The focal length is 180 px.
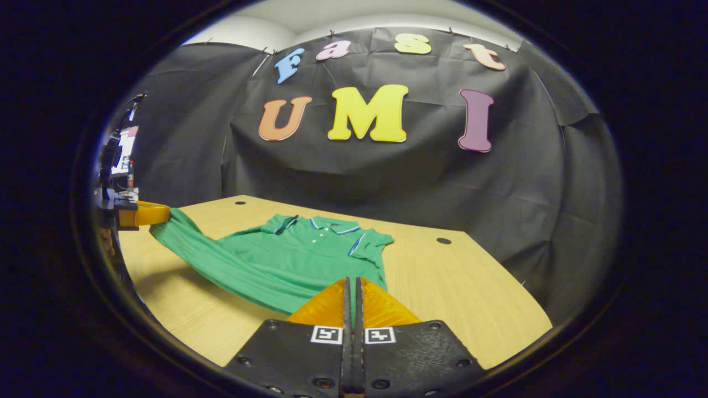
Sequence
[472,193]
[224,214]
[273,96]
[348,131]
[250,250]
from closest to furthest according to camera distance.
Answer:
[250,250], [224,214], [472,193], [348,131], [273,96]

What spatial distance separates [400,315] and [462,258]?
0.430 meters

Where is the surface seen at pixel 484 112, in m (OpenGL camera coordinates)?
(0.520, 0.421, -0.477)

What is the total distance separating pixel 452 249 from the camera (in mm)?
456

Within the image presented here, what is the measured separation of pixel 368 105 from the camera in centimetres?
65.5

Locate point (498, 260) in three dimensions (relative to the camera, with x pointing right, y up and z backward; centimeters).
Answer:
(58.3, -26.1, -51.7)

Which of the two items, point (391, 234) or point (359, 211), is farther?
point (359, 211)

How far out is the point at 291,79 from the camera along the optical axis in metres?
0.773

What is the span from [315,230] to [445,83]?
84.8 cm

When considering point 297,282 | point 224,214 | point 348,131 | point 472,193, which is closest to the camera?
point 297,282

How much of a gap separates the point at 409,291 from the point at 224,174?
1164 millimetres

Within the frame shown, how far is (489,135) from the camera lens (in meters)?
0.499

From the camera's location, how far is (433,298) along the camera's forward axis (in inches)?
10.07

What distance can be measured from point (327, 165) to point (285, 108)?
49.2cm

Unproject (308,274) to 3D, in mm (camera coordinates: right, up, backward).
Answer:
(-93, -155, -312)

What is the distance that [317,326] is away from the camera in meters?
0.060

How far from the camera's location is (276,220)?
53.5 cm

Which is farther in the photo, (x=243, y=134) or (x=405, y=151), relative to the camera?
(x=243, y=134)

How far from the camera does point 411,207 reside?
2.280 ft

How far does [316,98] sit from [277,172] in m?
0.477

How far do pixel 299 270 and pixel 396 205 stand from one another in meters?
0.501

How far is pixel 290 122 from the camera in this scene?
77.9 cm

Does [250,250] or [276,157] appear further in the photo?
[276,157]
